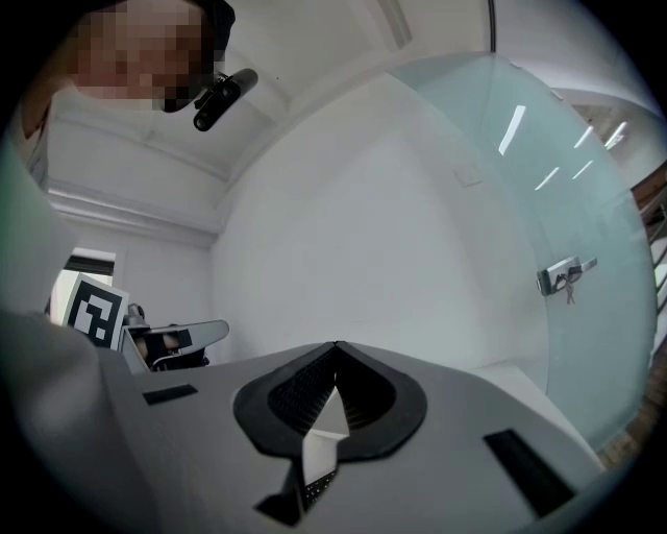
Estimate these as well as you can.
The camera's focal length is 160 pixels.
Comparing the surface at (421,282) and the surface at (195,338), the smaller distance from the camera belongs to the surface at (195,338).
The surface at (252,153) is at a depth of 1626 mm.
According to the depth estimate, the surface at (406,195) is 584 mm from the camera.
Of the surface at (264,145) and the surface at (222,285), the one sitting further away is the surface at (264,145).
